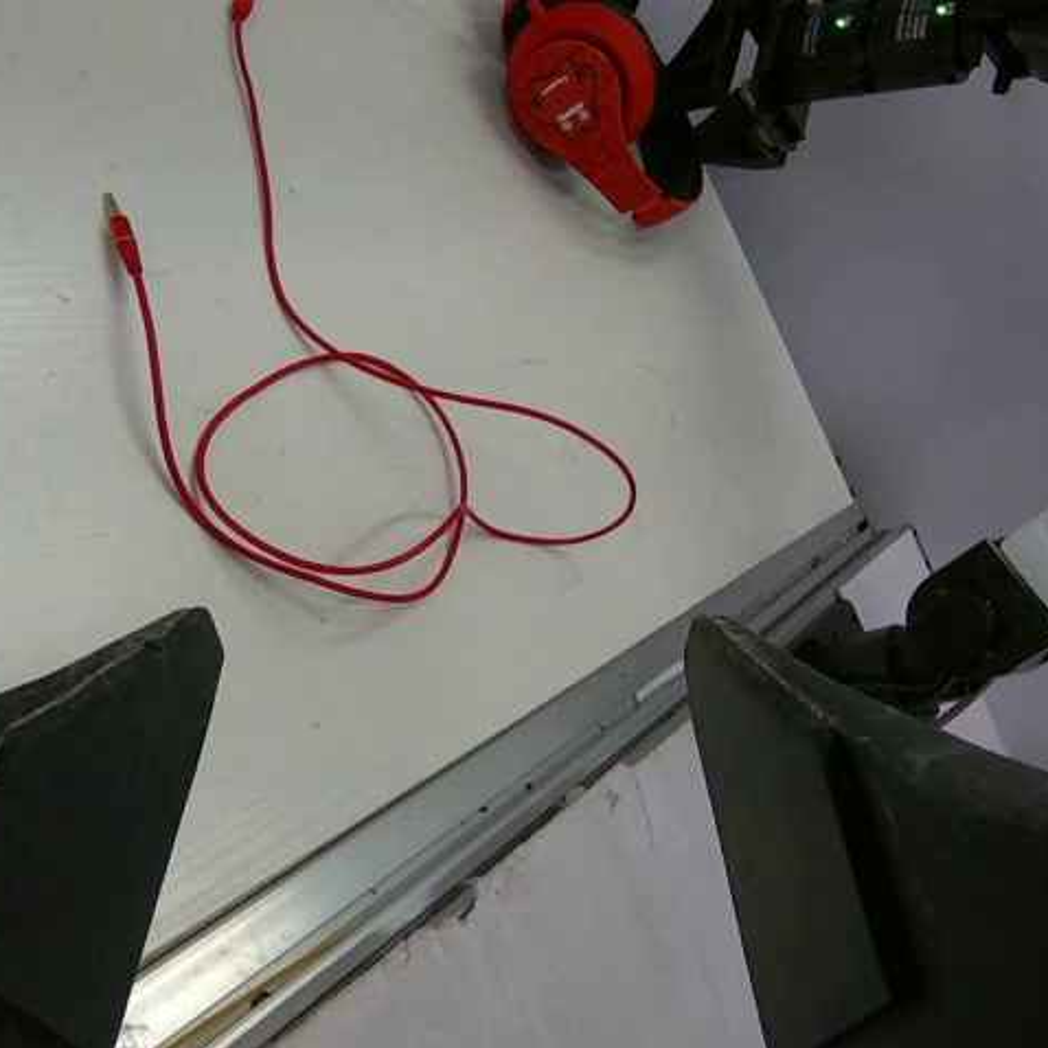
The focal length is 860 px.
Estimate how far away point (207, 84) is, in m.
0.359
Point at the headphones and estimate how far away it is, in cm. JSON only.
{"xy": [579, 60], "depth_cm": 46.8}
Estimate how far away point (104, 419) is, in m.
0.280
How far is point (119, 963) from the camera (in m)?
0.111
